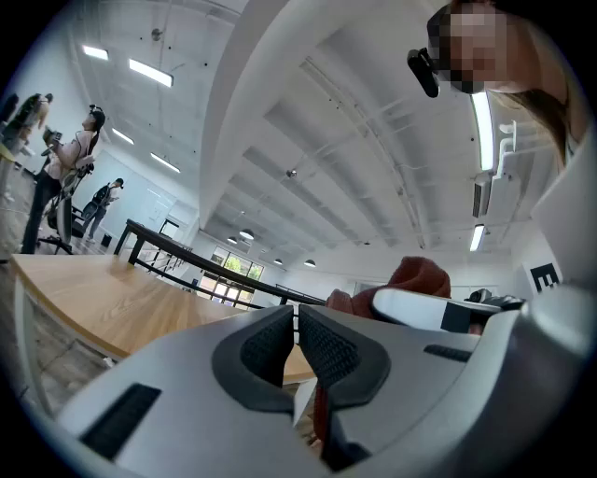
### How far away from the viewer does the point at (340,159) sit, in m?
2.78 metres

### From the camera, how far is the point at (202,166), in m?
1.90 metres

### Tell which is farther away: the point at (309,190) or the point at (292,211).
the point at (292,211)

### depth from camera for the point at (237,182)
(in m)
4.63 metres

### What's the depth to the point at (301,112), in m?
2.10 metres

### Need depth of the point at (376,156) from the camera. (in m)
2.28 metres

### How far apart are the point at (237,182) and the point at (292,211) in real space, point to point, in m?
2.26 metres

